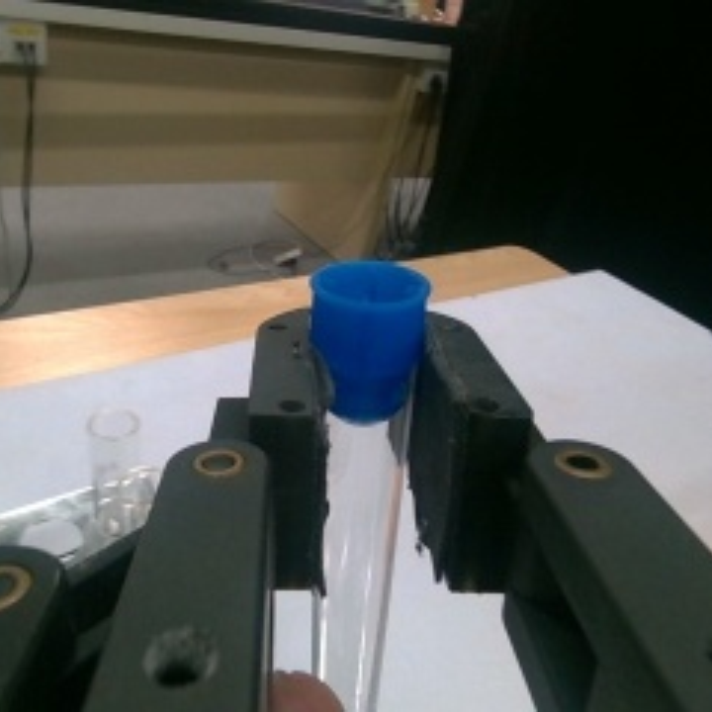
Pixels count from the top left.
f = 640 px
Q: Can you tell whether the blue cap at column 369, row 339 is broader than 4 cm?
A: No.
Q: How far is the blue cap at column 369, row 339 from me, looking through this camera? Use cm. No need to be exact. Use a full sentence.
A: The estimated depth of the blue cap at column 369, row 339 from the camera is 9 cm.
